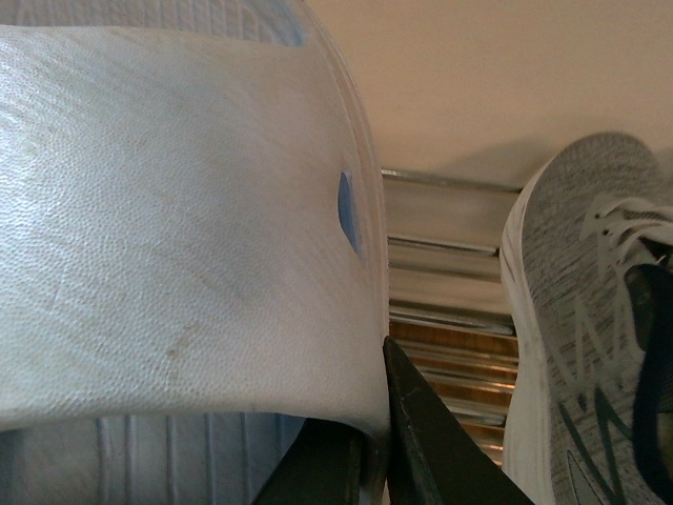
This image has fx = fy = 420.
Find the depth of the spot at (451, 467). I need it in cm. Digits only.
6.1
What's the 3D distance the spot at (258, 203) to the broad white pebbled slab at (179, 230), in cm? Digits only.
1.2
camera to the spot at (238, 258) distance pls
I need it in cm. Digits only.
6.1
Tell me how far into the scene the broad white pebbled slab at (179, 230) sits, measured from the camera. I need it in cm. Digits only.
5.9
